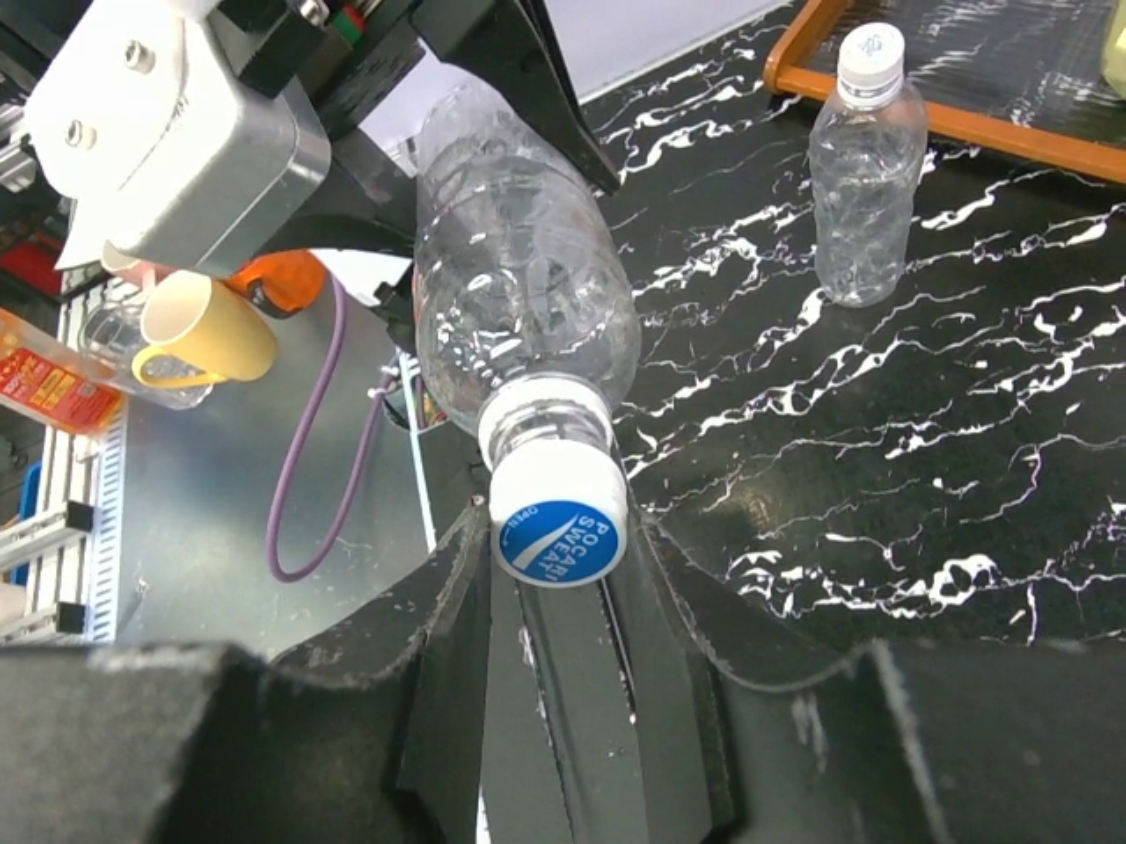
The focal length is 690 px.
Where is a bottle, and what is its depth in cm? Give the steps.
Position in the image: (870, 130)
Opposite edges: (809, 154), (918, 174)
Size in pixels = sqrt((918 - 809)^2 + (174 - 154)^2) = 111 px
Real size: about 6.2 cm
Depth = focal length * real size / size in pixels = 690 * 6.2 / 111 = 38.5 cm
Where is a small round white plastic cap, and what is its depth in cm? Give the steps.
Position in the image: (556, 493)
Opposite edges: (558, 440), (558, 586)
Size in pixels = 586 - 440 = 146 px
Real size: about 3.0 cm
Depth = focal length * real size / size in pixels = 690 * 3.0 / 146 = 14.2 cm
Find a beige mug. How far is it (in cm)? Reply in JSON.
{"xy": [201, 324], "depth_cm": 60.9}
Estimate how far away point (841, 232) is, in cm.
44.0
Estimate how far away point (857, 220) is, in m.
0.422
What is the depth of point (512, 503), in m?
0.134
